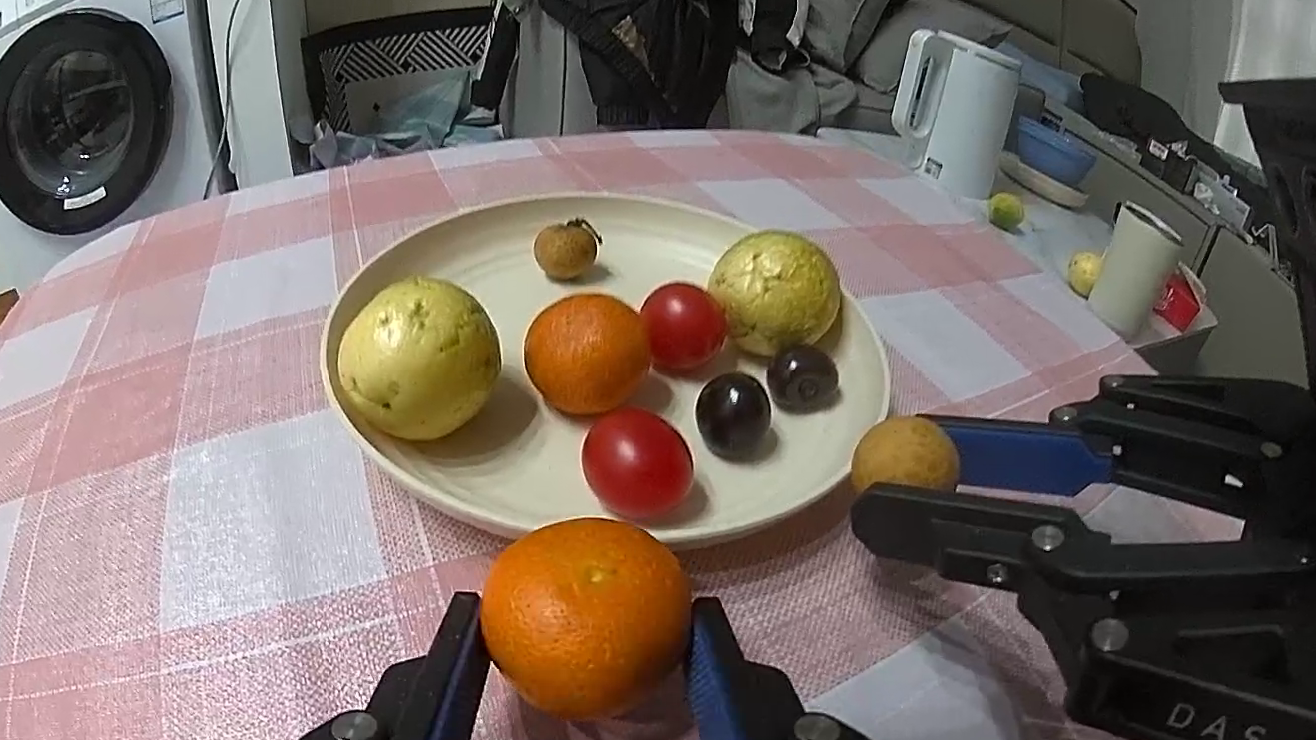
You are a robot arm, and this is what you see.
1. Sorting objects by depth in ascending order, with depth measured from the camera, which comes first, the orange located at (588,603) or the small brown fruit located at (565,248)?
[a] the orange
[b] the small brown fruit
a
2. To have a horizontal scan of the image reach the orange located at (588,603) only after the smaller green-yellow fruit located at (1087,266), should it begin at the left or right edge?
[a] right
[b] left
a
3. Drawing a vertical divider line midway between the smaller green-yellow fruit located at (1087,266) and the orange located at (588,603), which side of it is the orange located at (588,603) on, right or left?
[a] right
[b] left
b
